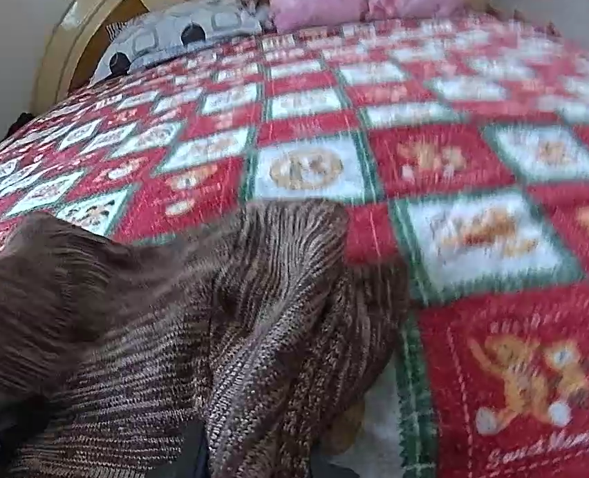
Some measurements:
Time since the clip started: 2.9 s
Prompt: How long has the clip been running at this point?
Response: 2.9 seconds

Prompt: Do you think the grey patterned pillow @ 182,31 or the spot at pixel 268,461 is closer to the camera?
Response: spot at pixel 268,461

Prompt: How long would a straight line from the grey patterned pillow @ 182,31 to the spot at pixel 64,257 be? (in cm) Just the number.
Response: 128.2

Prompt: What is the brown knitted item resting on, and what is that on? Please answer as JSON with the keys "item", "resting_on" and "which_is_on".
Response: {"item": "brown knitted garment", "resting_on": "checked blanket", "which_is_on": "bed"}

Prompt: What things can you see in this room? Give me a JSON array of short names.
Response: ["bed", "headboard", "patterned blanket", "knitted garment", "grey patterned pillow", "pink pillows", "wall"]

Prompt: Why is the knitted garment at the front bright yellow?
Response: The knitted garment isn't bright yellow; it's brown.

